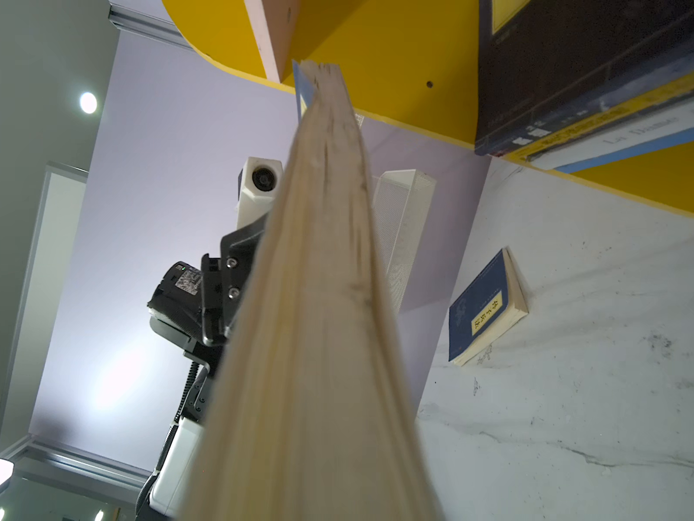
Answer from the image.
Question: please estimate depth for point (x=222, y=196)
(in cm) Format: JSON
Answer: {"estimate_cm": 68.3}

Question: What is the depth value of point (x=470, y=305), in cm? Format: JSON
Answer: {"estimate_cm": 59.5}

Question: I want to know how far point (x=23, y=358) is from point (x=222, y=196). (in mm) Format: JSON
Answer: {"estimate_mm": 876}

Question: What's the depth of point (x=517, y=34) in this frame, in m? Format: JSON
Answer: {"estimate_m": 0.222}

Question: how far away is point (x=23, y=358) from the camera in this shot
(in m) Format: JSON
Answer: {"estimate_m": 0.841}

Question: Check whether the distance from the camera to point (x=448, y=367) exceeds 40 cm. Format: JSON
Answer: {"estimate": true}

